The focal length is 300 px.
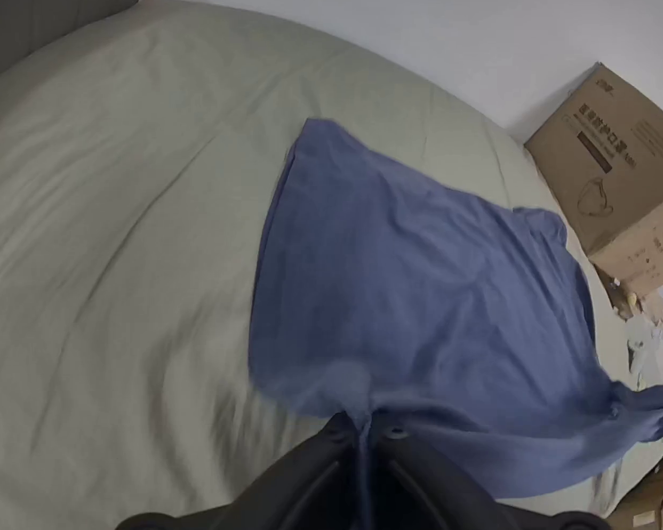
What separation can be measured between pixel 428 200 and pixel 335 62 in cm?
47.5

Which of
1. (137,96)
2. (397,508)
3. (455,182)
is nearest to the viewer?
(397,508)

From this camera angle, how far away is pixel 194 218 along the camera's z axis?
0.260 metres

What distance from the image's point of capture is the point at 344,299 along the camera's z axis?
0.876 ft

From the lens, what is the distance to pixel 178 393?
180mm

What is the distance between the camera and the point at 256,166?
32.4 centimetres

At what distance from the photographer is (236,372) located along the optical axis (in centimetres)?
20.4

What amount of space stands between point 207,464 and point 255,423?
45 mm

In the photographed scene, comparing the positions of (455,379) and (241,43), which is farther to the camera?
(241,43)

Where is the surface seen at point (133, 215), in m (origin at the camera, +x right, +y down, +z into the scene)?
(-0.180, -0.048, 0.239)

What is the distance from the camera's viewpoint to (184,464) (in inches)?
6.11

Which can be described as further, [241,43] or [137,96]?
[241,43]

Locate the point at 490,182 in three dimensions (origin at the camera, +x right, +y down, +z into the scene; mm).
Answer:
(328, -179, 565)

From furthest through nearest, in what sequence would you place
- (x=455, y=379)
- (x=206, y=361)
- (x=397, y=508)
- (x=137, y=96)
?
(x=137, y=96), (x=455, y=379), (x=206, y=361), (x=397, y=508)

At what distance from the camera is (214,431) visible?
6.91 inches

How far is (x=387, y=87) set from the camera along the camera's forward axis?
2.105ft

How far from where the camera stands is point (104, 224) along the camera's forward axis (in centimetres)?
22.3

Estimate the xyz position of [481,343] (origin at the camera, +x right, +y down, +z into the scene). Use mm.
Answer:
(166, 86, 300)

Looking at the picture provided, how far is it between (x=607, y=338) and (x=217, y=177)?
802mm

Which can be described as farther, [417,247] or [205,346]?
[417,247]

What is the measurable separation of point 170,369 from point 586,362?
1.844ft

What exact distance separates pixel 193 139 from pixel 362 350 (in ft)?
0.968

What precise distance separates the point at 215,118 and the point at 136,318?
27.3 centimetres
